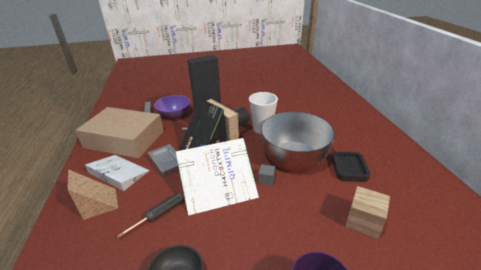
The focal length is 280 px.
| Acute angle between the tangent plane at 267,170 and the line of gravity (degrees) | 89 |
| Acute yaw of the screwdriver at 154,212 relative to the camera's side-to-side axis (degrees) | 44 |
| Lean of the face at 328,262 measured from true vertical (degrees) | 1 |
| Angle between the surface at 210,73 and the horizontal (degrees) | 90 |
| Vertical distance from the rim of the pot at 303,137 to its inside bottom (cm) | 7.1 |
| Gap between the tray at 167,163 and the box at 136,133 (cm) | 2.2 |
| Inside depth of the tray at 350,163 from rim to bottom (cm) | 0.8 |
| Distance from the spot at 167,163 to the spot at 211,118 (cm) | 13.8 |
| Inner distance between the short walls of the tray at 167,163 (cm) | 6.6 |
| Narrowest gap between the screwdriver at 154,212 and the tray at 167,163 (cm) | 6.9 |
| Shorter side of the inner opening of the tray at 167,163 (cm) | 3.8 |
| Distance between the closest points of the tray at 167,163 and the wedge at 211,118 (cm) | 1.2 |
